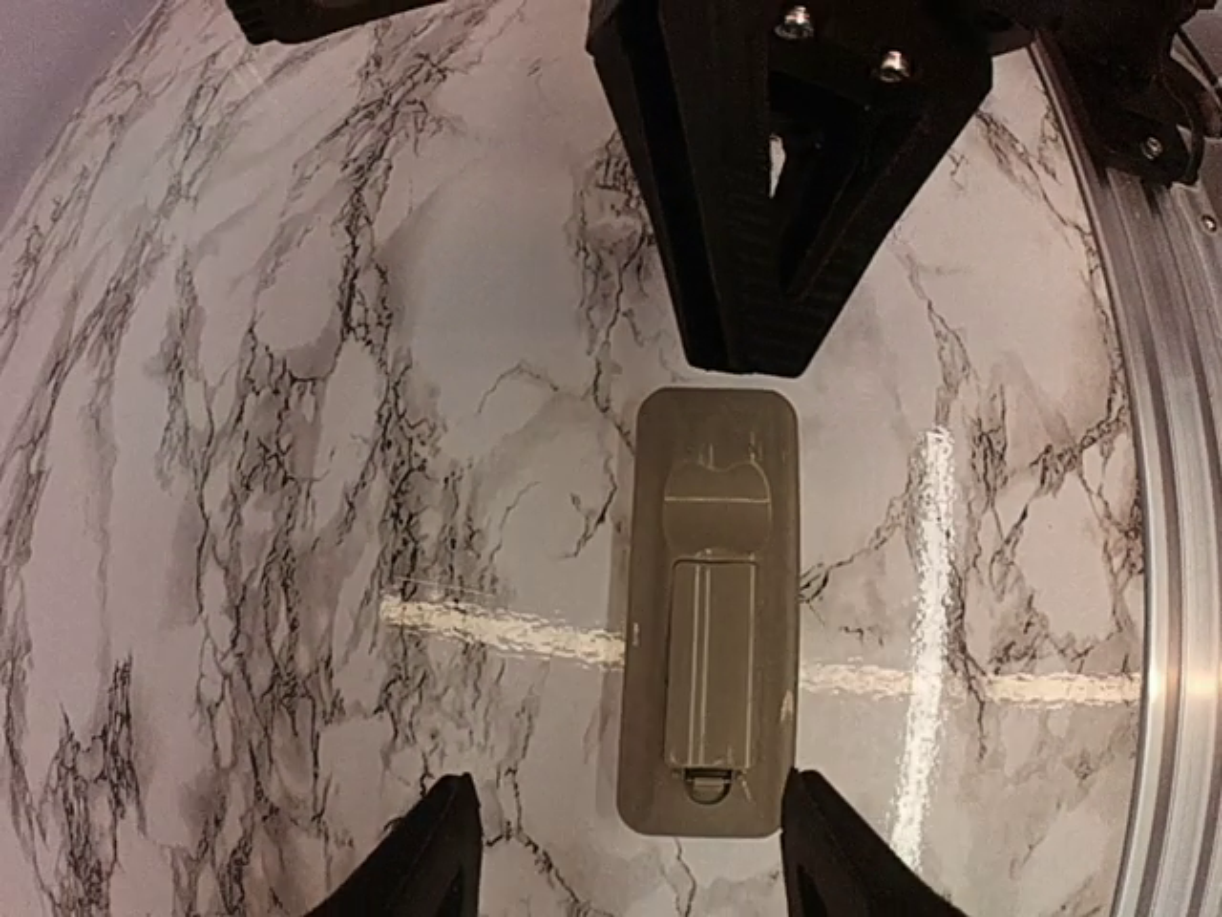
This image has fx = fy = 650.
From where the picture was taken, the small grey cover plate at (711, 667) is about 16.5 cm away.
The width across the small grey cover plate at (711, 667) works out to 4.7 cm.
